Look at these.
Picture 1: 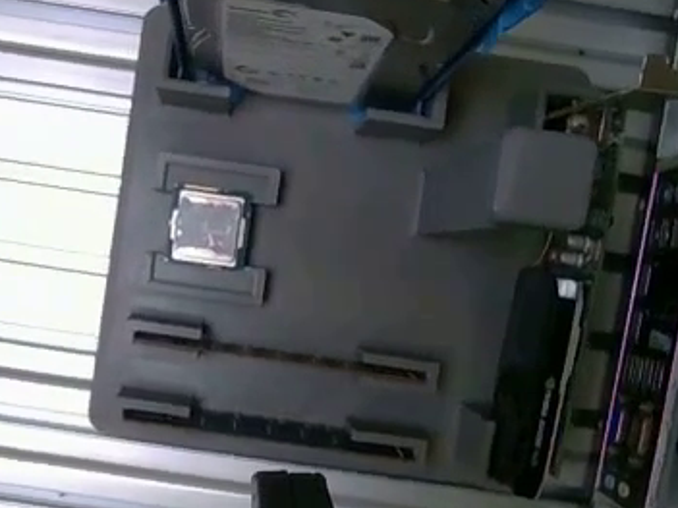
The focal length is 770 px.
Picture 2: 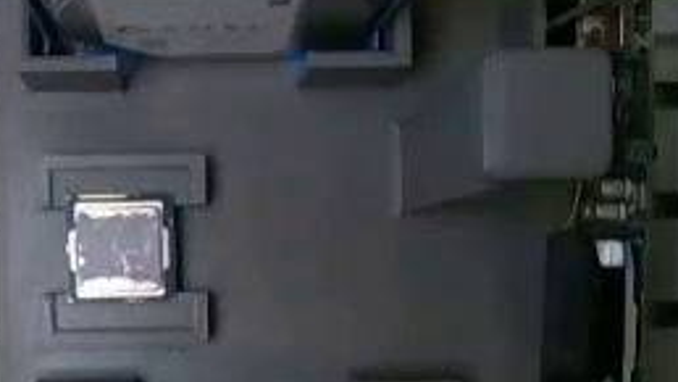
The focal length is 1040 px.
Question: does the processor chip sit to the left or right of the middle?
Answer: Left

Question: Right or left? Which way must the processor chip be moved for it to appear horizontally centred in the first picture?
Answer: Right

